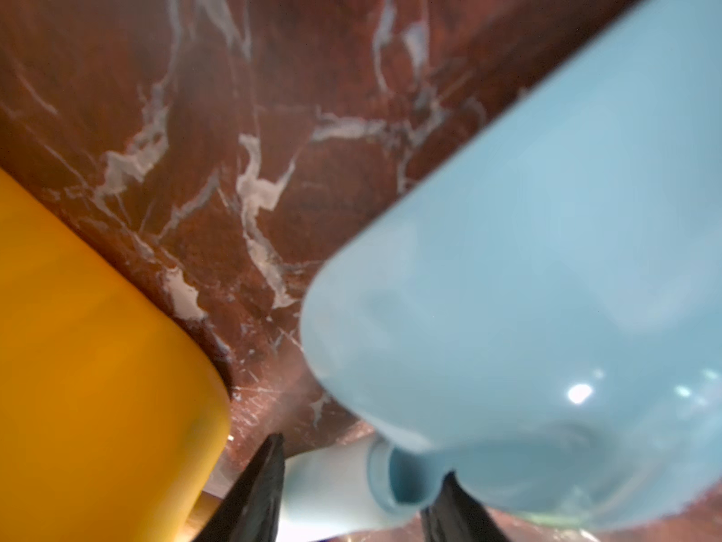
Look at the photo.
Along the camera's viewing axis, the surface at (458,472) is 0.078 m out.
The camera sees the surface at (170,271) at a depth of 0.093 m.
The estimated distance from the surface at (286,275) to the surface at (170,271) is 0.043 m.
